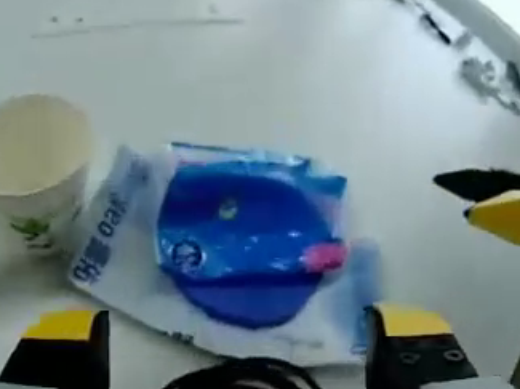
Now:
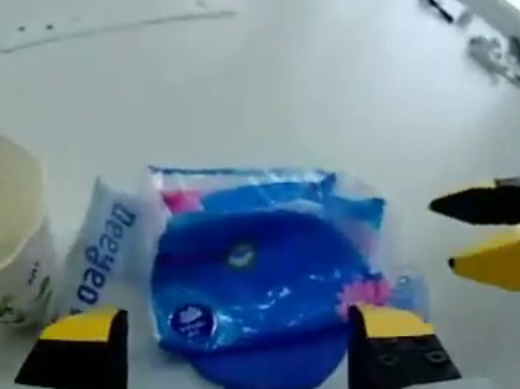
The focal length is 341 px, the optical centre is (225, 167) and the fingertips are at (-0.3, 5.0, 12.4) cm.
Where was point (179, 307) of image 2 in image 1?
[177, 243]
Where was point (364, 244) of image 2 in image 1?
[327, 212]
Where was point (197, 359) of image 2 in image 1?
[187, 286]
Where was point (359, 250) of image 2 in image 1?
[323, 217]
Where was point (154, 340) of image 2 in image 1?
[156, 264]
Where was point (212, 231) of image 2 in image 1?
[208, 185]
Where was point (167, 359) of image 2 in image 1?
[163, 286]
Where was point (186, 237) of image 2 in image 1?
[189, 186]
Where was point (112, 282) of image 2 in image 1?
[126, 223]
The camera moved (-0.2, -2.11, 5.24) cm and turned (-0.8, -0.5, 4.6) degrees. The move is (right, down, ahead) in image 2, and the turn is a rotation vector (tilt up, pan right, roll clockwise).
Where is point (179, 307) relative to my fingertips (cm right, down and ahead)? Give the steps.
Same point in image 1: (177, 243)
Lens distortion: too large to triangulate
Depth ≈ 15.0 cm
Right of the camera ≈ -2.2 cm
Down from the camera ≈ 6.6 cm
From the fingertips = (right, down, depth) - fingertips = (-2.2, 6.6, 15.0) - (-0.3, 5.0, 12.4) = (-1.9, 1.6, 2.6) cm
Between the fingers? no
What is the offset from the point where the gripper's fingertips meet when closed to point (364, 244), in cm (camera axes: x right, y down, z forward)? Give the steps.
Same point in image 1: (327, 212)
Lens distortion: too large to triangulate
Depth ≈ 18.5 cm
Right of the camera ≈ 8.1 cm
Down from the camera ≈ 4.5 cm
From the fingertips = (right, down, depth) - fingertips = (8.1, 4.5, 18.5) - (-0.3, 5.0, 12.4) = (8.4, -0.5, 6.1) cm
Between the fingers? no
